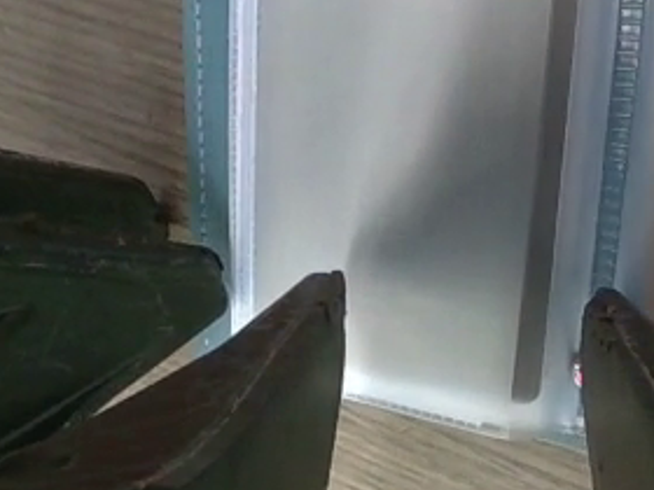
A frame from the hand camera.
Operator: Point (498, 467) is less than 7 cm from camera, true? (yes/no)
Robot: no
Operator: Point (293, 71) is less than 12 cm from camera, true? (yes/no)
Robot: no
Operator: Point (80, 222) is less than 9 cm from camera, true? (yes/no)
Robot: no
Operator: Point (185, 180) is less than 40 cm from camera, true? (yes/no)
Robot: yes
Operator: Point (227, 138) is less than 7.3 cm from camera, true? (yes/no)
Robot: no
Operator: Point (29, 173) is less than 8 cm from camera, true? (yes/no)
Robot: no
